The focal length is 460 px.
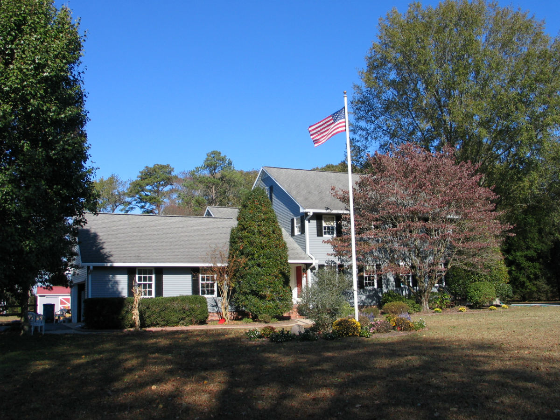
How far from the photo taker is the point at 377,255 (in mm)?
20844

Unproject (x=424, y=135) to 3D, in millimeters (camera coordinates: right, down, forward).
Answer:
(8377, -4303, 26812)

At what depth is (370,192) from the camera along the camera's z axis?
20.2 metres

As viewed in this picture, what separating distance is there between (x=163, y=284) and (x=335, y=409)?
14953mm

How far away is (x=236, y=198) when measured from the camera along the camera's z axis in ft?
152

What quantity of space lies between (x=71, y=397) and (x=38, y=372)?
2.25m

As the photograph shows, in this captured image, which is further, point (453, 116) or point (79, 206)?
point (453, 116)

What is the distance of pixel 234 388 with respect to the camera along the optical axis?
22.7ft

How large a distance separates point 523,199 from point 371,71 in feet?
37.5

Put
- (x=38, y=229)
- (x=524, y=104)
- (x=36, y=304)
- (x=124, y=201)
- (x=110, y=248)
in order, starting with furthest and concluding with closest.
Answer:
(x=124, y=201)
(x=36, y=304)
(x=524, y=104)
(x=110, y=248)
(x=38, y=229)

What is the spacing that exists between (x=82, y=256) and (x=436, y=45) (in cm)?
2088

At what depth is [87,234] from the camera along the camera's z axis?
20766mm

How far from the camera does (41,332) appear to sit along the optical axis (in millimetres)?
15625

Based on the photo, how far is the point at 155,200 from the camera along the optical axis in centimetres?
4903

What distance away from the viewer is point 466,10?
80.2ft

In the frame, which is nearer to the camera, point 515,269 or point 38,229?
point 38,229

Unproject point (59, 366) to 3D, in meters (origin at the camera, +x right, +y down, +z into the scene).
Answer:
(-4.23, 3.00, 8.91)

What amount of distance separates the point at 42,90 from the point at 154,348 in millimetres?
6717

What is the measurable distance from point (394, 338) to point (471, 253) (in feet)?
32.4

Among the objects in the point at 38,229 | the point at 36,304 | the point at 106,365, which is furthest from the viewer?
the point at 36,304

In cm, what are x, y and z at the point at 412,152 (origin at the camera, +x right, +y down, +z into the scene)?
(573, -249, 2003)

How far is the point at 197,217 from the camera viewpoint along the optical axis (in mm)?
25109

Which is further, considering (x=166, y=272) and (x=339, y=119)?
(x=166, y=272)
